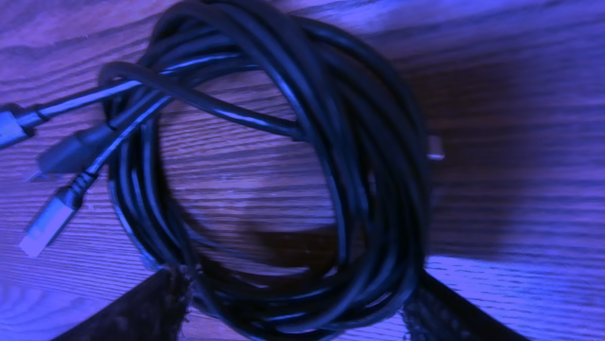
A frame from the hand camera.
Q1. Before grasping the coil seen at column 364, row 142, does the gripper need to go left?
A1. nope

